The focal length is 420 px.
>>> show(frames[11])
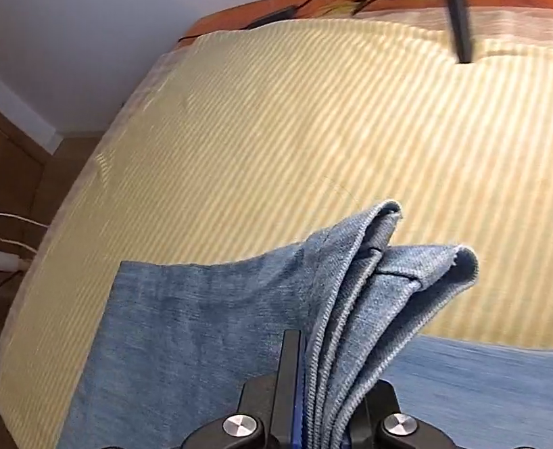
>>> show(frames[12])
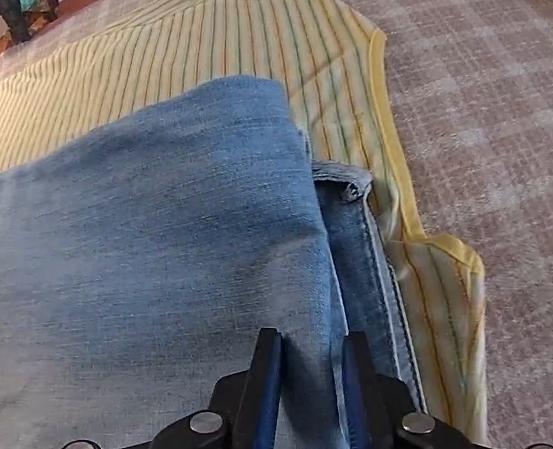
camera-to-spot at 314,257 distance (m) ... 0.117
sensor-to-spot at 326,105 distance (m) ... 0.229
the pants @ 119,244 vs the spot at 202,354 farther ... pants @ 119,244
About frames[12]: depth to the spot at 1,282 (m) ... 0.149
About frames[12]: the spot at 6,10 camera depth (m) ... 0.363
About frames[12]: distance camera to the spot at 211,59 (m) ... 0.273
